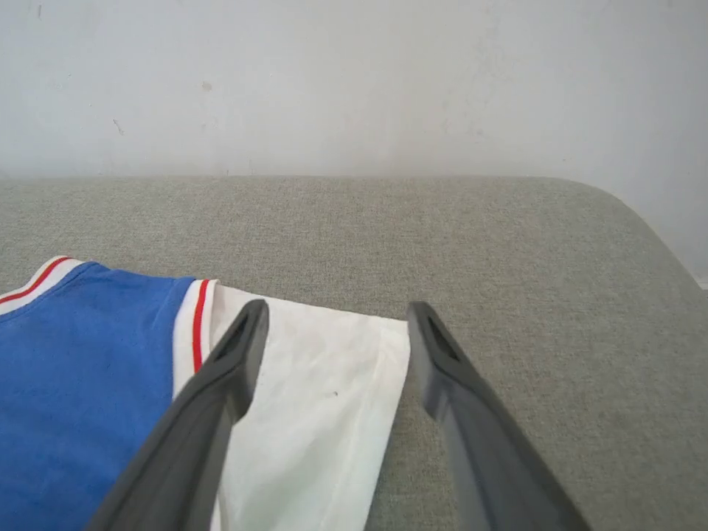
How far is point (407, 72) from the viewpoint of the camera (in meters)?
0.379

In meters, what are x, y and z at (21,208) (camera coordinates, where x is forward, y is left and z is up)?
(0.305, 0.298, 0.051)

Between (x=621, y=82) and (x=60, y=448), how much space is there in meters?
0.546

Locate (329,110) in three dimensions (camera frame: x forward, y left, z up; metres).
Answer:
(0.411, 0.029, 0.176)

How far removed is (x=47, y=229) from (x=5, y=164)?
31.1 centimetres

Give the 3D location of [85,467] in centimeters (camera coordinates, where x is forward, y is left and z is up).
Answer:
(15.9, 12.4, -9.3)

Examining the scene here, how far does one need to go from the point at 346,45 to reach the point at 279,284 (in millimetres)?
262

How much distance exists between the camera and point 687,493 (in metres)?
0.175

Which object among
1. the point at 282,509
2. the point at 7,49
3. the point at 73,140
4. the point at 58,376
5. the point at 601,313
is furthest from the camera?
the point at 73,140

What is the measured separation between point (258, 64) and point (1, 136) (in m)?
0.360

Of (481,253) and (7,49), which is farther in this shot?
(7,49)

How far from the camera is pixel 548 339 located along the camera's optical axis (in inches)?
8.96

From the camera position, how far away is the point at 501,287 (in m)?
0.254

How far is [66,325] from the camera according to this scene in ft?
0.694

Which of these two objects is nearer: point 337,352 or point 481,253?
point 337,352

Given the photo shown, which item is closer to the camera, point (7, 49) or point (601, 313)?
point (601, 313)

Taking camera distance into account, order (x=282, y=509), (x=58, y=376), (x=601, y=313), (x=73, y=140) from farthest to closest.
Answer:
(x=73, y=140) > (x=601, y=313) > (x=58, y=376) > (x=282, y=509)

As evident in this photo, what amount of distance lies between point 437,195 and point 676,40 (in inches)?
11.06

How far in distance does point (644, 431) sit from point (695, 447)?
2.7cm

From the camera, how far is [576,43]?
35.4 centimetres

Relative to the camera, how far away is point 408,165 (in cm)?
46.4

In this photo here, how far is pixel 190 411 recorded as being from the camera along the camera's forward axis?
0.233 ft

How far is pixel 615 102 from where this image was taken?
397 millimetres
